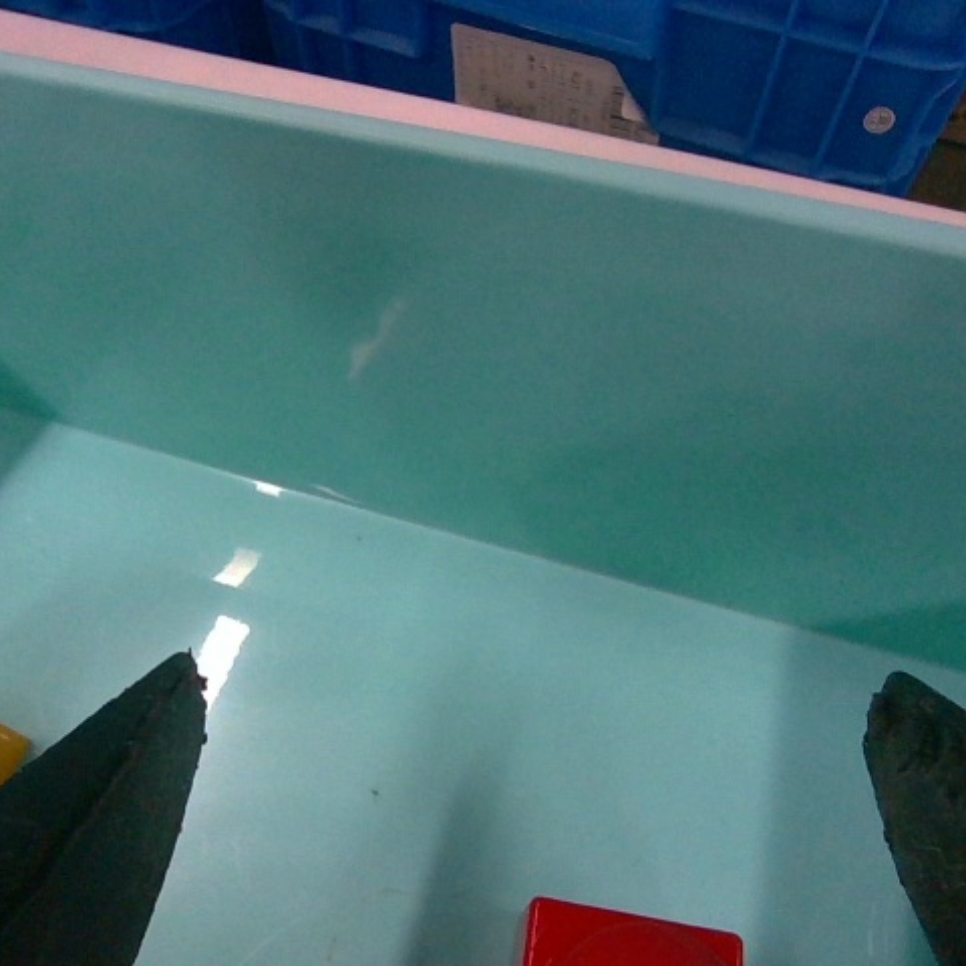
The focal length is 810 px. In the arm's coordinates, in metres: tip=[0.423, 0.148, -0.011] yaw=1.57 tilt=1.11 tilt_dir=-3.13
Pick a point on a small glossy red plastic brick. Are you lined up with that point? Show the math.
Small glossy red plastic brick: pixel (566, 934)
Going straight down, the gripper lands at: (513, 816)
Gap right in the picture ≈ 0.006 m
Gap up in the picture ≈ -0.025 m
Picture right, in the arm's axes = (cos(yaw), sin(yaw)) = (cos(1.57), sin(1.57)) = (0.001, 1.000)
Picture up, in the arm's axes = (-sin(yaw), cos(yaw)) = (-1.000, 0.001)
Move = gap right * picture right + gap up * picture up = 0.006 * (0.001, 1.000) + (-0.025) * (-1.000, 0.001) = (0.025, 0.006) m
Target = tip + move = (0.423, 0.148) + (0.025, 0.006) = (0.448, 0.154) m
Distance to move = sqrt(0.025^2 + 0.006^2) = 0.026 m
Lined up (within 0.02 m)? 0.026 >= 0.02, so no
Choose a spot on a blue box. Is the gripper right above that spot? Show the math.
Blue box: pixel (840, 91)
Going straight down, the gripper lands at: (513, 816)
Gap right in the picture ≈ 0.121 m
Gap up in the picture ≈ 0.245 m
Picture right, in the arm's axes = (cos(yaw), sin(yaw)) = (cos(1.57), sin(1.57)) = (0.001, 1.000)
Picture up, in the arm's axes = (-sin(yaw), cos(yaw)) = (-1.000, 0.001)
Move = gap right * picture right + gap up * picture up = 0.121 * (0.001, 1.000) + 0.245 * (-1.000, 0.001) = (-0.245, 0.121) m
Target = tip + move = (0.423, 0.148) + (-0.245, 0.121) = (0.178, 0.269) m
Distance to move = sqrt((-0.245)^2 + 0.121^2) = 0.273 m
Lined up (within 0.02 m)? 0.273 >= 0.02, so no
